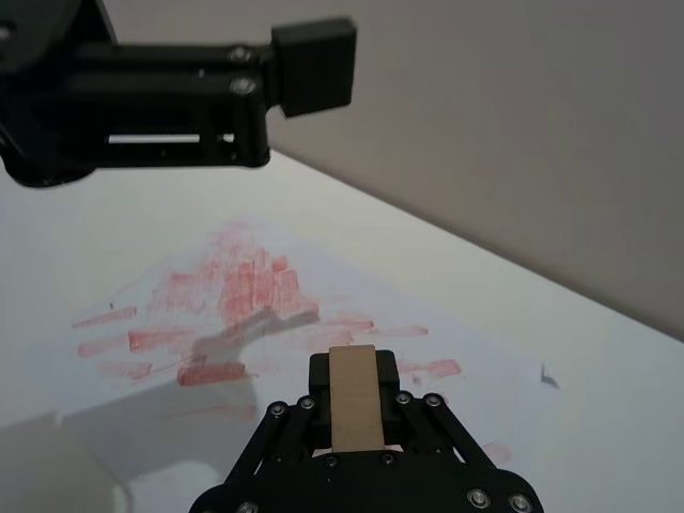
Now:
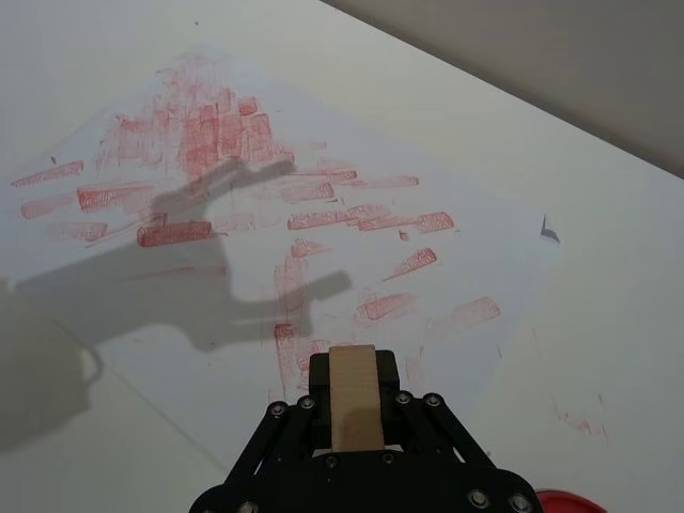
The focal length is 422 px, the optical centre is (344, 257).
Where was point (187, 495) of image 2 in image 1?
out of view
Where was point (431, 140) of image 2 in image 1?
[436, 295]
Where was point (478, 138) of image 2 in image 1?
[477, 294]
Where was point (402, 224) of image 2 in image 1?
[415, 370]
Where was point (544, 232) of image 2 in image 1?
[543, 379]
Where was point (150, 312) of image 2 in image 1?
[183, 449]
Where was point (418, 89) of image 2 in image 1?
[423, 252]
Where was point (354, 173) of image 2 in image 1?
[371, 323]
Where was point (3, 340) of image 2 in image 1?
[43, 474]
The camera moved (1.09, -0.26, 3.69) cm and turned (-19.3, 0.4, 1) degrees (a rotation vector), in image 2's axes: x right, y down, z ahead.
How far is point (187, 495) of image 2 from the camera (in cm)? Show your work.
In image 1: out of view, so can't triangulate
Depth by eye ≈ 17.7 cm
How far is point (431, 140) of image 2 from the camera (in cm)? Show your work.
In image 1: (436, 295)
Lens distortion: small
Without the rotation = (436, 295) rotated by (19.3, -0.4, -1) degrees = (435, 149)
Parallax in y = 149 - 140 = 9 px, too small to triangulate
Depth by eye ≈ 28.0 cm
